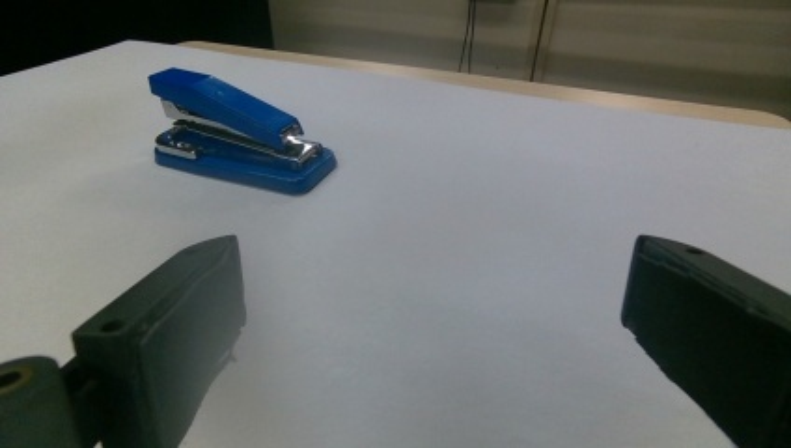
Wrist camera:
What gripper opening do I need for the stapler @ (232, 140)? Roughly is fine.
6cm.
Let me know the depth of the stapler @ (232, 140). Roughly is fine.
27cm.
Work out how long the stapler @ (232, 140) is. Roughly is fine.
12cm.
